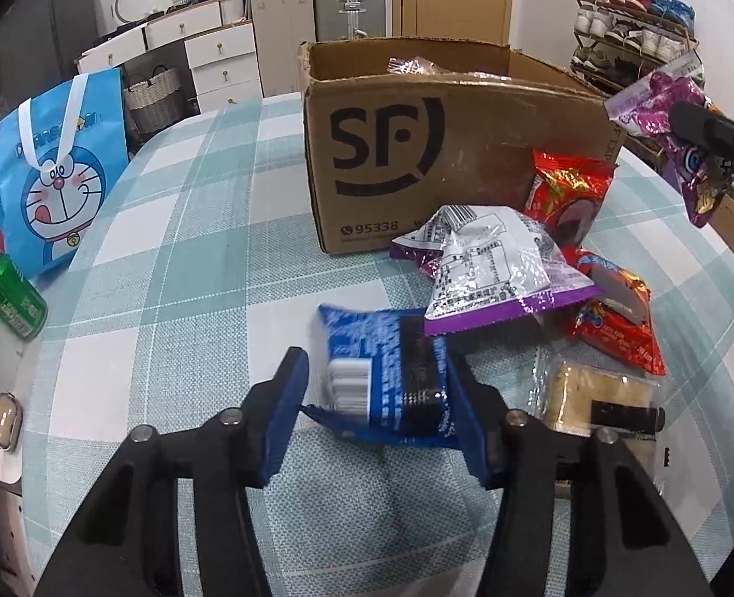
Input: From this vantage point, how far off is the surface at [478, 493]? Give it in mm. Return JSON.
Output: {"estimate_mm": 115}
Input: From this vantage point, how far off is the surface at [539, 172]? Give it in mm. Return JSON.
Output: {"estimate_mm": 153}
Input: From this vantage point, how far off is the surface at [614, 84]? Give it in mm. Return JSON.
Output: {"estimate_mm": 947}
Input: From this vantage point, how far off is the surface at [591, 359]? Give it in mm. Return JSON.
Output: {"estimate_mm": 146}
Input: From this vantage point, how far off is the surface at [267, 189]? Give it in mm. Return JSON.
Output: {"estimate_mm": 258}
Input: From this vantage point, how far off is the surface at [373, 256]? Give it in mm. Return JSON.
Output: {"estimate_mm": 205}
